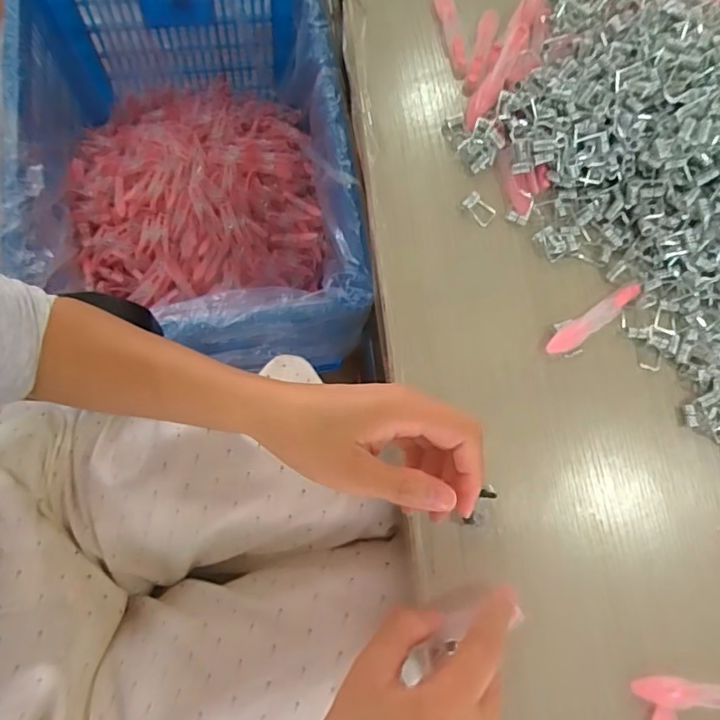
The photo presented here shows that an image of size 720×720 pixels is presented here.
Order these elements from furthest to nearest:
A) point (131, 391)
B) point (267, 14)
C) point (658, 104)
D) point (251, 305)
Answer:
point (267, 14), point (251, 305), point (658, 104), point (131, 391)

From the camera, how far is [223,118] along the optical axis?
0.969 metres

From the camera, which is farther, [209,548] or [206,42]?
[206,42]

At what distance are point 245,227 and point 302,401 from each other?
641 mm

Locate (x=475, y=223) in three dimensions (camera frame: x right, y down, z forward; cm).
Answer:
(8.0, -9.5, 37.4)

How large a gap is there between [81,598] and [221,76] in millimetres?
1035

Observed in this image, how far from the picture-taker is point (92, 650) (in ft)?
1.327

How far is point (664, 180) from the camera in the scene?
0.362 m

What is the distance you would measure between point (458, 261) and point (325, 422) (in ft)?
0.531

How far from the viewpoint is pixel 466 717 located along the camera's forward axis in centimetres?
24.2

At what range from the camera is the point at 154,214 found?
0.842 meters

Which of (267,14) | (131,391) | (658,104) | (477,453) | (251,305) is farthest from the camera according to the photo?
(267,14)

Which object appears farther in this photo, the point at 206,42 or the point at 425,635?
the point at 206,42

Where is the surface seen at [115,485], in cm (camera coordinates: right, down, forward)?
(-18.3, 9.4, 40.0)

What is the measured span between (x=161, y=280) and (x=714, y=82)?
72.1 cm

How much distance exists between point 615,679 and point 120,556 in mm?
353

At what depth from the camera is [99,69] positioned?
3.392 ft

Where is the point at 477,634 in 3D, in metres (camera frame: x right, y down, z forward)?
(0.055, 0.130, 0.266)

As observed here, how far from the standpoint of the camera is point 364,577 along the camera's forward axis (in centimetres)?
35.7

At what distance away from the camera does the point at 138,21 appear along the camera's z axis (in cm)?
96.4

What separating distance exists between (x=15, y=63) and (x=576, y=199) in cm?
82.0

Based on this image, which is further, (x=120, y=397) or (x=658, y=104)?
(x=658, y=104)

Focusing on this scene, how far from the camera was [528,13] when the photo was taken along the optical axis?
411 millimetres
